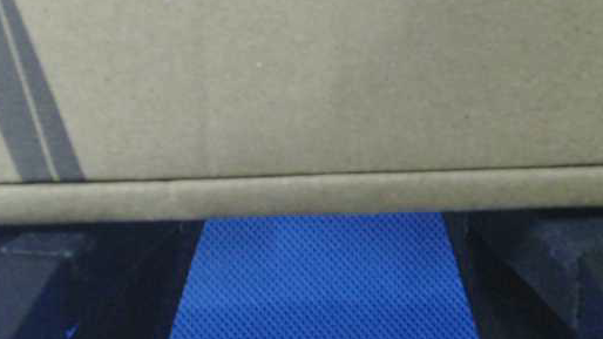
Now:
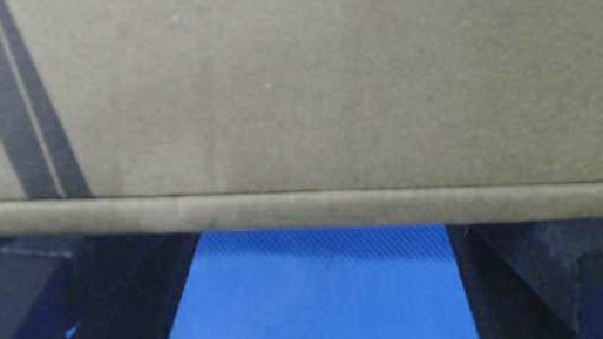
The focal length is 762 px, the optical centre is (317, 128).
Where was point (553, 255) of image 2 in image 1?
on the gripper
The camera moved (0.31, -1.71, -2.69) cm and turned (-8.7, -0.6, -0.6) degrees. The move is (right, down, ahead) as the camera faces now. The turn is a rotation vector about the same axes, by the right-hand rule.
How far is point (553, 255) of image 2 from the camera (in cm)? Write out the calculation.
Same point in image 1: it moves with the camera, so can't triangulate
Depth by eye: about 9.0 cm
